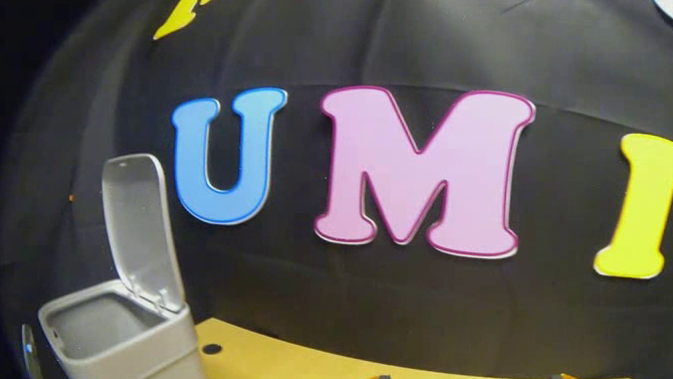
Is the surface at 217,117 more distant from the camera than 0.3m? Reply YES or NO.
YES
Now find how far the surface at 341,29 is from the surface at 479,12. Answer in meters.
Approximately 0.253m.
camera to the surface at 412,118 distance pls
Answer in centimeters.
50.3cm, roughly.
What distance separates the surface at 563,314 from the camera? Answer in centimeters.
42.5cm or so.
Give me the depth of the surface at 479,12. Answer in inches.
The depth is 18.2in.
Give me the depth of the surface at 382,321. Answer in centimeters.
That's 57.4cm.
